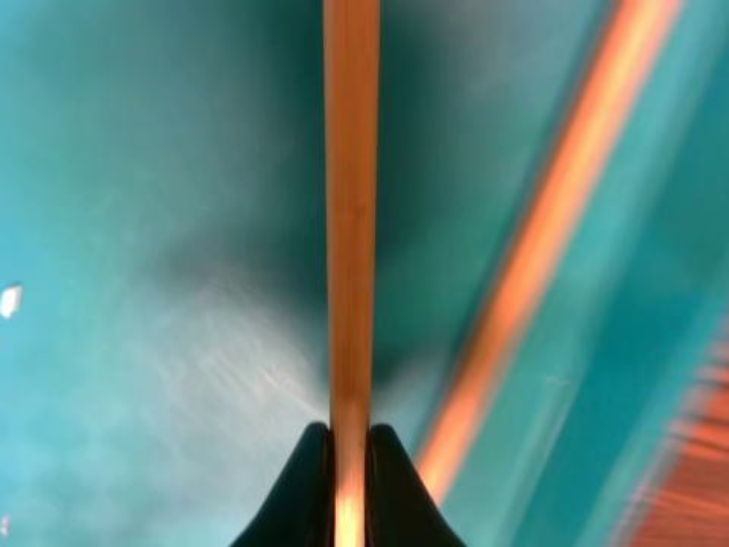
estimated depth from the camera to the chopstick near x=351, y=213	86 millimetres
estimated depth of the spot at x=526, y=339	100 millimetres
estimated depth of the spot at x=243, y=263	93 millimetres
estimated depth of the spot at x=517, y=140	83 millimetres
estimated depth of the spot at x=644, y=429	110 millimetres
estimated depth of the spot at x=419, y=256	92 millimetres
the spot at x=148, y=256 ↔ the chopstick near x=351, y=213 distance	40 millimetres
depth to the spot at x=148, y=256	92 millimetres
